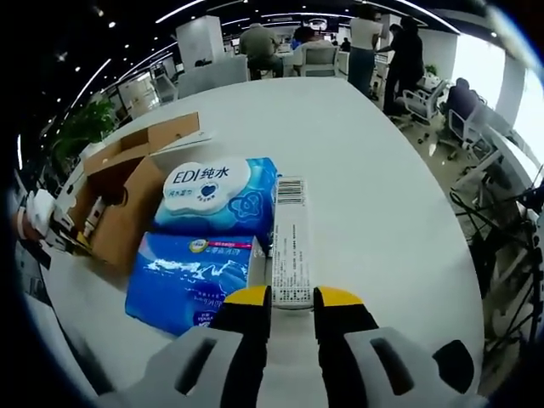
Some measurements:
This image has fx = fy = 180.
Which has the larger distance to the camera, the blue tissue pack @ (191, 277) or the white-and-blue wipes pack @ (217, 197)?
Comparing the blue tissue pack @ (191, 277) with the white-and-blue wipes pack @ (217, 197), the object at greater depth is the white-and-blue wipes pack.
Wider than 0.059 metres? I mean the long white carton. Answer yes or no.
no
